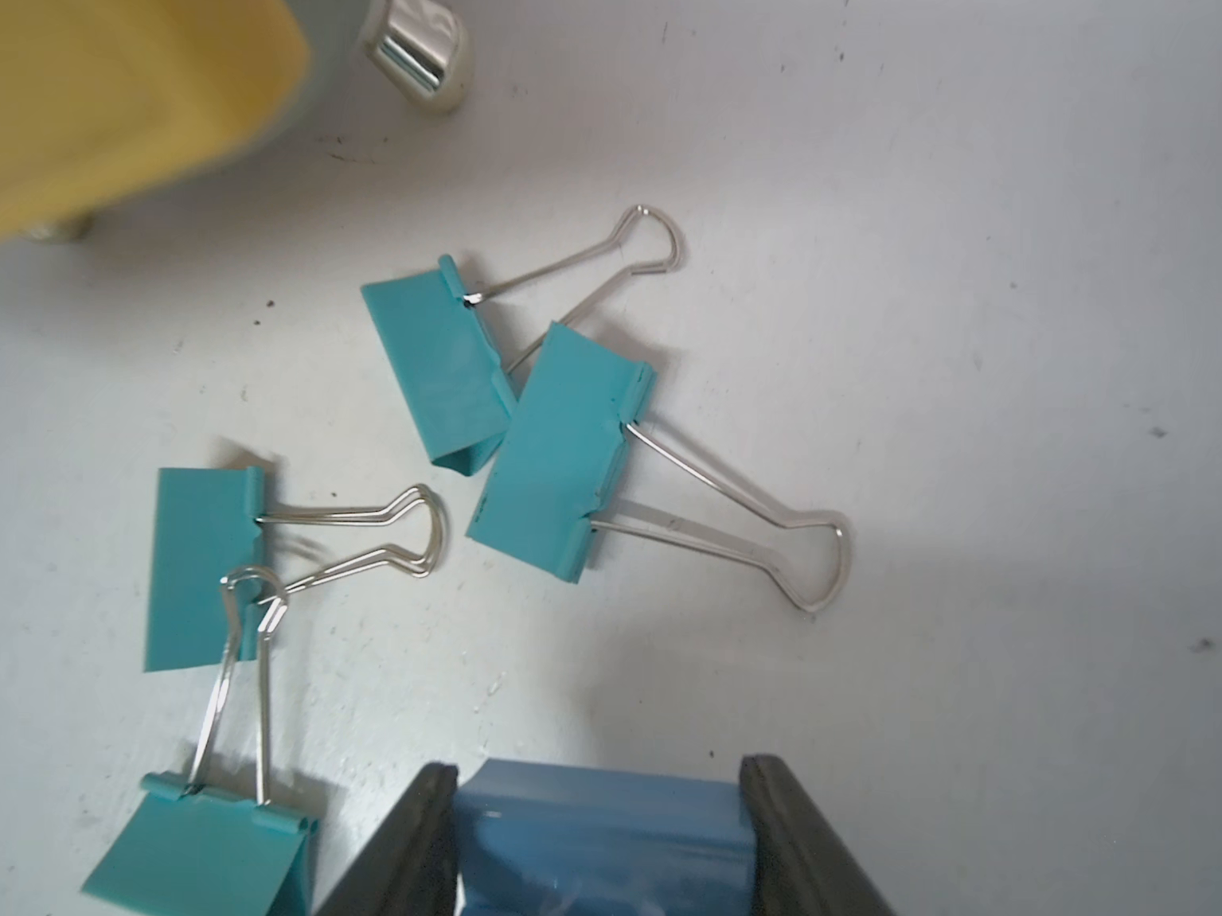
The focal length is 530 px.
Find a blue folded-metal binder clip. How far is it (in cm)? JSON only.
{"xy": [556, 473], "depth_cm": 11.6}
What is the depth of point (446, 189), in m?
0.151
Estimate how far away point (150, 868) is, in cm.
12.7
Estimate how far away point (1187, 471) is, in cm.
10.0
